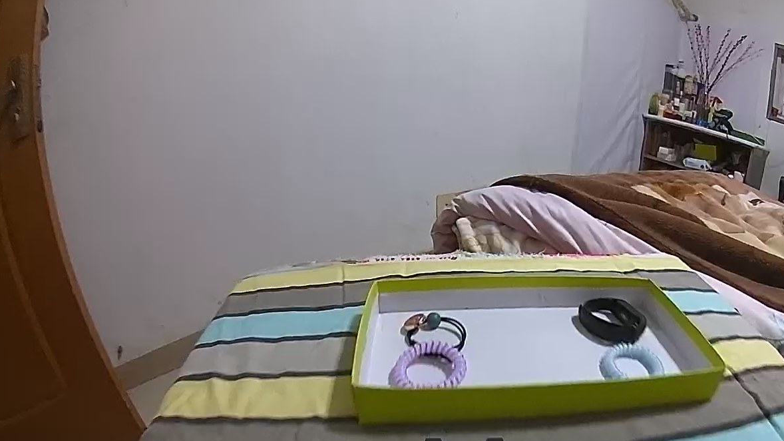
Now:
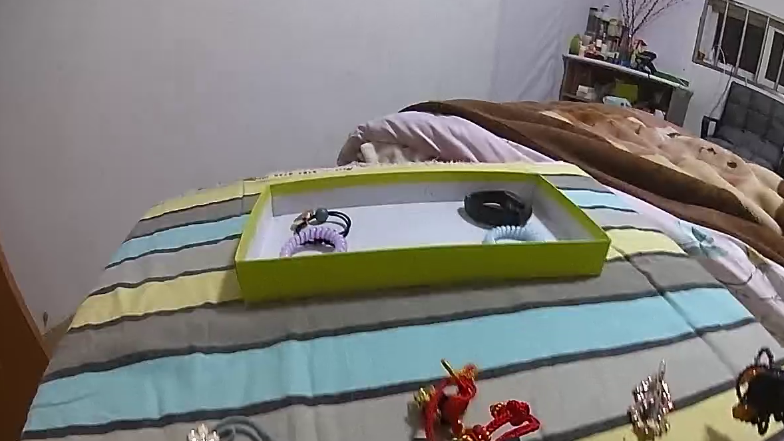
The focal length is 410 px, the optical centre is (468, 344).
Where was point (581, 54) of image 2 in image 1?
[660, 114]
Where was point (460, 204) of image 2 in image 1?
[573, 311]
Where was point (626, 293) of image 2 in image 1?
[736, 420]
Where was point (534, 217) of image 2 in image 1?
[648, 330]
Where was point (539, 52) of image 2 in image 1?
[619, 111]
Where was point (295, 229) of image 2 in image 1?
[406, 335]
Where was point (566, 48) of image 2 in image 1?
[645, 107]
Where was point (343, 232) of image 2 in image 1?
[459, 345]
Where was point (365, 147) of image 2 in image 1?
[461, 222]
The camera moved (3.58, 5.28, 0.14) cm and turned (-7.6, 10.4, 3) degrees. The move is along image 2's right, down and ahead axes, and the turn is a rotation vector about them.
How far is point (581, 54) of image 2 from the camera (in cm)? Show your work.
Same point in image 1: (660, 114)
Lens distortion: too large to triangulate
Depth by eye: about 199.1 cm
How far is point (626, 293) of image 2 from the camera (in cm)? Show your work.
Same point in image 1: (736, 420)
Lens distortion: too large to triangulate
Depth by eye: about 31.3 cm
